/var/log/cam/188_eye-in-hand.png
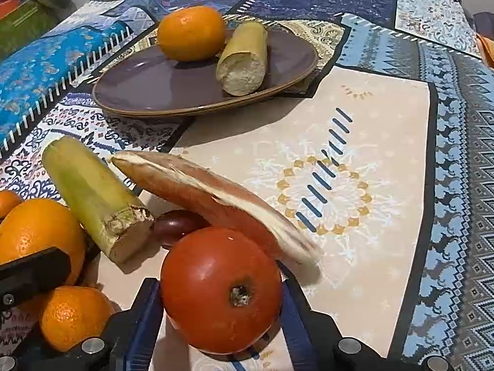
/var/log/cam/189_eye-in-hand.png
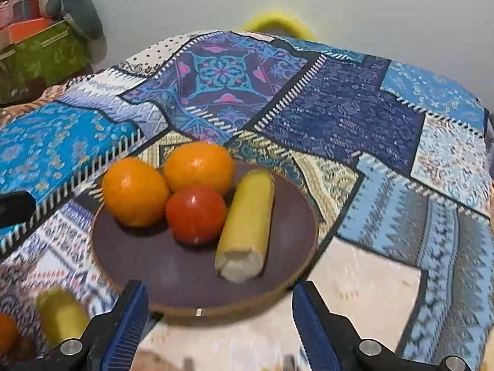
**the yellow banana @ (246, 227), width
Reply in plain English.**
About 3.5 cm, judging by the image.

